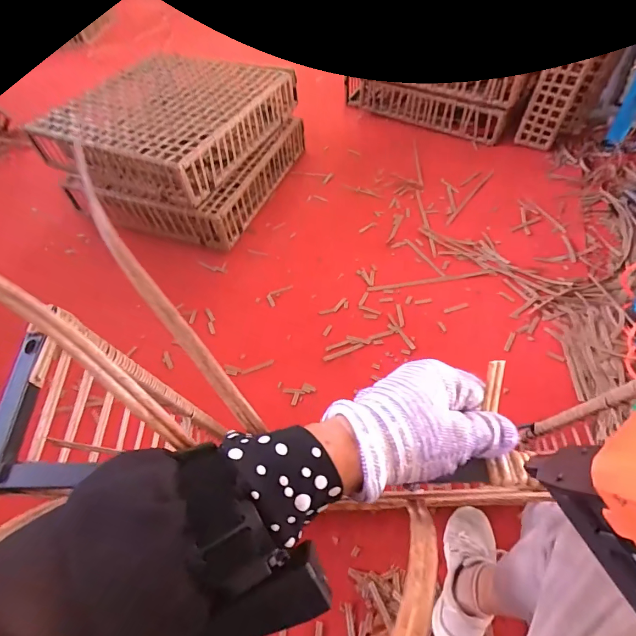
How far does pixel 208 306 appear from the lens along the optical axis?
1124 millimetres

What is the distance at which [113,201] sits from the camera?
3.996ft

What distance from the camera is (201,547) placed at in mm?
163

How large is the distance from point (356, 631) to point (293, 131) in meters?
1.48

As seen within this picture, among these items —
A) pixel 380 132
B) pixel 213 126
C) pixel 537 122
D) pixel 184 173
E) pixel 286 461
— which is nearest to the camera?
pixel 286 461

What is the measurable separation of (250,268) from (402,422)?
1.06m

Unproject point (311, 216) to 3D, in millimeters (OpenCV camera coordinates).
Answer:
(-24, -356, 1334)

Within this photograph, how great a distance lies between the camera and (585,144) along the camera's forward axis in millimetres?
1472

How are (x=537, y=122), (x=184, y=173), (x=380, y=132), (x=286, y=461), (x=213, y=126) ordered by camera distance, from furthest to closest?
(x=380, y=132)
(x=537, y=122)
(x=213, y=126)
(x=184, y=173)
(x=286, y=461)

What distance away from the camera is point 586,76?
1.31 m

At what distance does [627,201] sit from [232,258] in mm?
1311

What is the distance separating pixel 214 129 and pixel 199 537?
1185 mm

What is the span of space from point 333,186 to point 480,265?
620mm

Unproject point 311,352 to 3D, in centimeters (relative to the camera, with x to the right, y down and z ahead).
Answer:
(-1.7, 9.1, 100.9)

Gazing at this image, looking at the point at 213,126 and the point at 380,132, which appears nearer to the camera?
the point at 213,126

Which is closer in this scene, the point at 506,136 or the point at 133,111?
the point at 133,111

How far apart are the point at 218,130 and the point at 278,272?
0.44 meters

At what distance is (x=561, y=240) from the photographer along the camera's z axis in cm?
118.3

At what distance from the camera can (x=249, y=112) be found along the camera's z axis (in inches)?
47.81

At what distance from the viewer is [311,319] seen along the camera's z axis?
1.08 metres

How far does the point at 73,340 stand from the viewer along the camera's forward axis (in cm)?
16.5

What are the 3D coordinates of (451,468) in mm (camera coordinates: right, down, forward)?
(69, 78, 198)

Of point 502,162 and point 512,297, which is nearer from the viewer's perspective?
point 512,297
